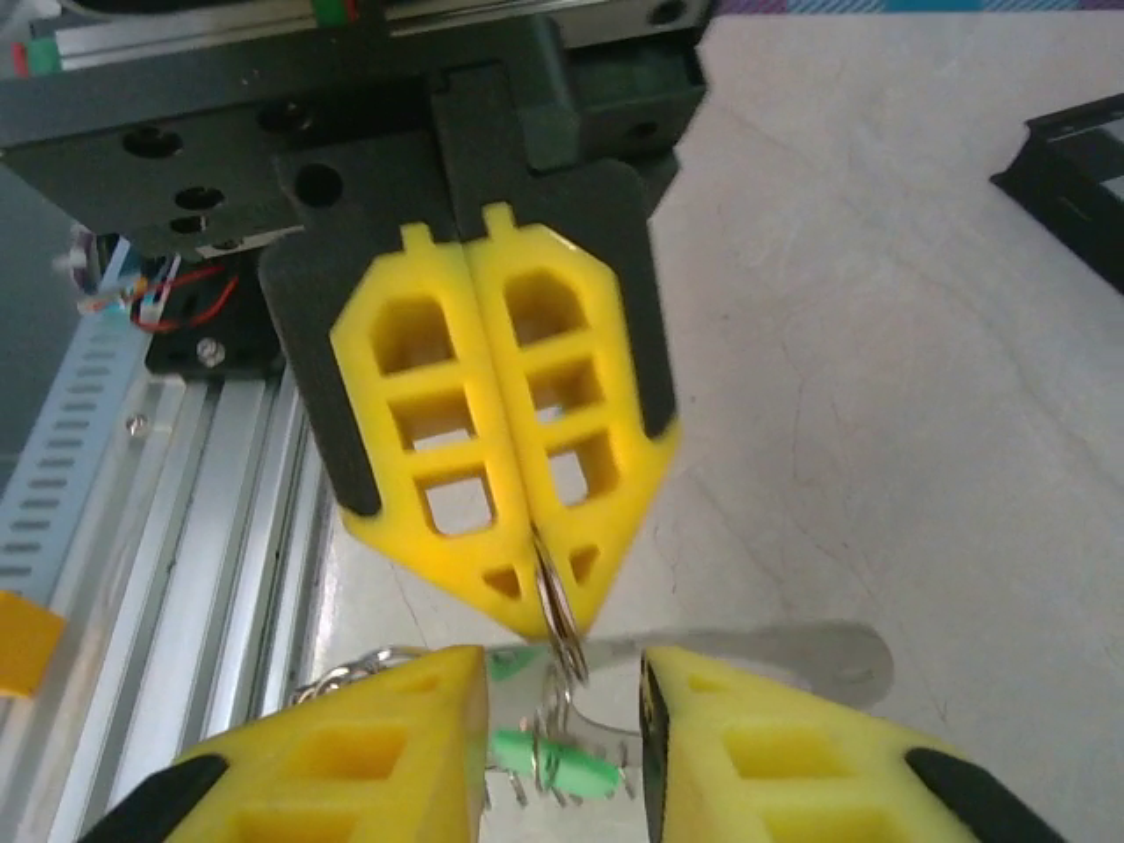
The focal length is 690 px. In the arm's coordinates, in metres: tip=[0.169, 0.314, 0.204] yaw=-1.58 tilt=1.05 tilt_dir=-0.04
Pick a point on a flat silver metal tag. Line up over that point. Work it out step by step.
Flat silver metal tag: at (791, 654)
Spot straight below the gripper: (538, 809)
Error right in the image ≈ 0.103 m
Error up in the image ≈ 0.056 m
Image right, in the arm's axes = (cos(yaw), sin(yaw)) = (cos(-1.58), sin(-1.58)) = (-0.009, -1.000)
Image up, in the arm's axes = (-sin(yaw), cos(yaw)) = (1.000, -0.009)
Move = error right × image right + error up × image up = 0.103 × (-0.009, -1.000) + 0.056 × (1.000, -0.009) = (0.055, -0.104) m
Goal = tip + move = (0.169, 0.314) + (0.055, -0.104) = (0.224, 0.210) m
Length of the move = √(0.055² + (-0.104)²) = 0.118 m
Lined up already (within 0.02 m)? 0.118 ≥ 0.02, so no
